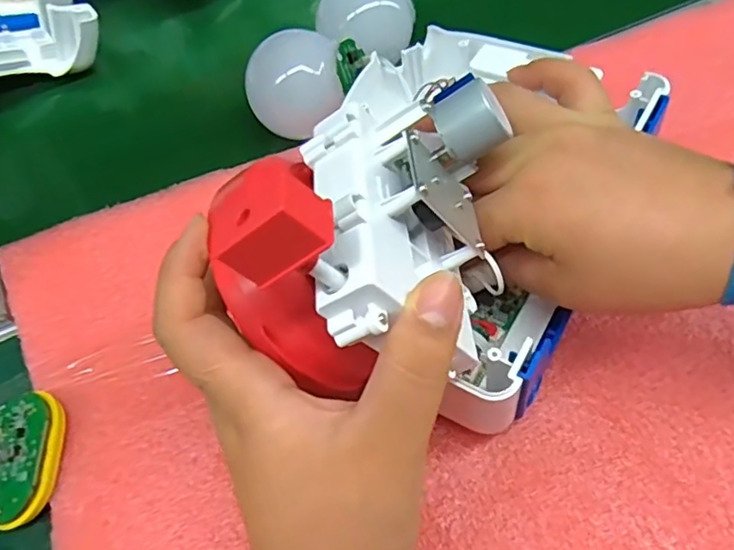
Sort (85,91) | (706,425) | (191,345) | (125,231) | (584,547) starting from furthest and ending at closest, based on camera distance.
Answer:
1. (85,91)
2. (125,231)
3. (706,425)
4. (584,547)
5. (191,345)

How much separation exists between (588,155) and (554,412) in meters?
0.111

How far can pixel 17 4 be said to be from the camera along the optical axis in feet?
1.432

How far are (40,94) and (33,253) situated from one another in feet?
0.542

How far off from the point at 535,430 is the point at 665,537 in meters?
0.060

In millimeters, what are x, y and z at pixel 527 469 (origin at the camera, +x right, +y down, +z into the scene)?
(65, 79, 240)

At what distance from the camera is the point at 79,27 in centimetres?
38.2

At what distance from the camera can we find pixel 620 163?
0.202 meters

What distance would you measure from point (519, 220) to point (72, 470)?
20.8 centimetres

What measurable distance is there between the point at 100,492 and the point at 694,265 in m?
0.239

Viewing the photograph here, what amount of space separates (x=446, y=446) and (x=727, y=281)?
0.122 m

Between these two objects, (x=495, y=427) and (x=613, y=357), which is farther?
(x=613, y=357)

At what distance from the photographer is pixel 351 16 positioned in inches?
14.11

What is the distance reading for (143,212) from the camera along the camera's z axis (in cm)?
31.9

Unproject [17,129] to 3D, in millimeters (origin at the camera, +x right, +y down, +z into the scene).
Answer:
(-244, -102, 413)

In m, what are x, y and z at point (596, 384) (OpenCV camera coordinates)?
(0.100, 0.048, 0.258)

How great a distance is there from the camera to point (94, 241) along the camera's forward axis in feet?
1.014

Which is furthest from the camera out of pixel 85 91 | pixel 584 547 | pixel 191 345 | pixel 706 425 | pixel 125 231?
pixel 85 91

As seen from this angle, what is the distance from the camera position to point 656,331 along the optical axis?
0.881ft

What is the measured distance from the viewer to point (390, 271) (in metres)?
0.168

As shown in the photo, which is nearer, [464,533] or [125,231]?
[464,533]

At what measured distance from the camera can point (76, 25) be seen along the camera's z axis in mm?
383
